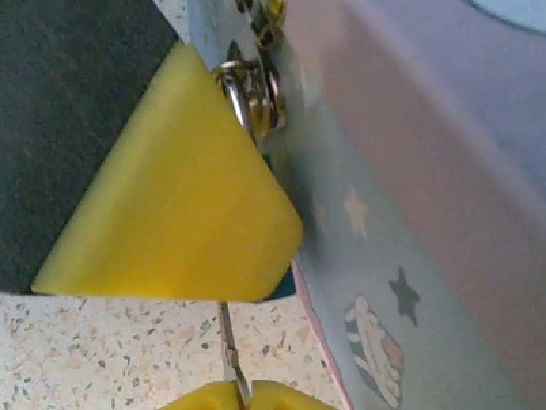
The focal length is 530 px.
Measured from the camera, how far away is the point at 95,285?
0.204 ft

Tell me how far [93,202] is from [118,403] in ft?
0.39

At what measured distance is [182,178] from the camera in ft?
0.21

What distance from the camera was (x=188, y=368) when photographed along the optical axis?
0.16m

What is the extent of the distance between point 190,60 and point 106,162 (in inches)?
0.61

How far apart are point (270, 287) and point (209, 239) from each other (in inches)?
0.71

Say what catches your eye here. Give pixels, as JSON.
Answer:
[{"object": "slim pale key", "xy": [230, 338]}]

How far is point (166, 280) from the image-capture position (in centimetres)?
7.0

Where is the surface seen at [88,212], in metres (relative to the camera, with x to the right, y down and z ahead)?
(-0.021, 0.001, 0.060)

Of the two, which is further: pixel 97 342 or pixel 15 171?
pixel 97 342

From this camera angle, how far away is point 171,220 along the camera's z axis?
0.217ft

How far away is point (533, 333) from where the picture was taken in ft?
0.15

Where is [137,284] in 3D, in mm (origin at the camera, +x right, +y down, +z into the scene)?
(-17, 10, 66)

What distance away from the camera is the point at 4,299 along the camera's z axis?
186 mm

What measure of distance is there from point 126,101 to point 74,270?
2.1 cm

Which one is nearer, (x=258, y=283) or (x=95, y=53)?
(x=95, y=53)

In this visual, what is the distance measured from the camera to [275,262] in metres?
0.08

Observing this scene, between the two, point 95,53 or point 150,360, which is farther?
point 150,360
